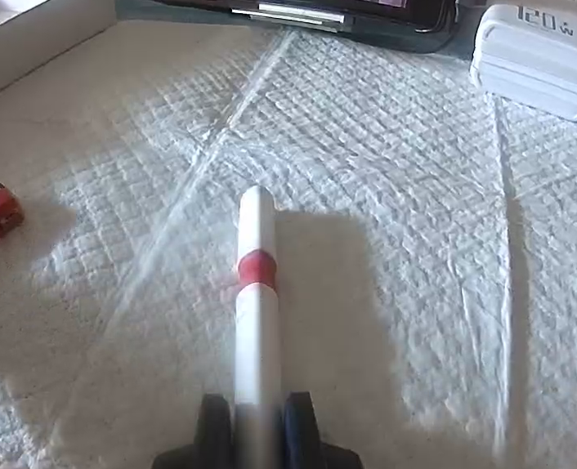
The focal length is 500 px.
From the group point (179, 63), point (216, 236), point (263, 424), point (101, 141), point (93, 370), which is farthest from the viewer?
point (179, 63)

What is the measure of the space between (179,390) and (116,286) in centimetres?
4.4

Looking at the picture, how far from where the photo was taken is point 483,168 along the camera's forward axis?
201mm

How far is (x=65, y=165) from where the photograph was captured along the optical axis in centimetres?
19.8

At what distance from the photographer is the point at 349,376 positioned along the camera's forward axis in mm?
134

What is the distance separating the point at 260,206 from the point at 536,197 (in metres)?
0.114

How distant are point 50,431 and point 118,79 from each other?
19.2cm

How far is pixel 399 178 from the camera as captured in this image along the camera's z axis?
19.1 centimetres

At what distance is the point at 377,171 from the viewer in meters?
0.193

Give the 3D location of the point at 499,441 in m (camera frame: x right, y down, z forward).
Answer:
(0.058, 0.054, 0.119)

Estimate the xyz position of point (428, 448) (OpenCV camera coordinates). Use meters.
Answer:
(0.037, 0.055, 0.119)

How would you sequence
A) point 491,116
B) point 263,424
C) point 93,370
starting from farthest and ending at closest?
point 491,116 > point 93,370 > point 263,424

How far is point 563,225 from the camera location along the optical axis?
0.590ft

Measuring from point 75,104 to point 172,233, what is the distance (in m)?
0.113

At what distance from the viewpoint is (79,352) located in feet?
0.448

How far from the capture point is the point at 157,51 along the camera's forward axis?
273 millimetres

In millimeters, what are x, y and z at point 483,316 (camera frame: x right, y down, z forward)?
(62, 25, 149)

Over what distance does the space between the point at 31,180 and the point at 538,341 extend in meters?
0.202

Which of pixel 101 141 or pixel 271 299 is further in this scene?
pixel 101 141

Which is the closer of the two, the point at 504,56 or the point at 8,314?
the point at 8,314

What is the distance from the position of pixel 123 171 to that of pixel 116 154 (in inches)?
0.54

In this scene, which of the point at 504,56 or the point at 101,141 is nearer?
the point at 101,141

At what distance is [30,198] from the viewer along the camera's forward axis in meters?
0.185
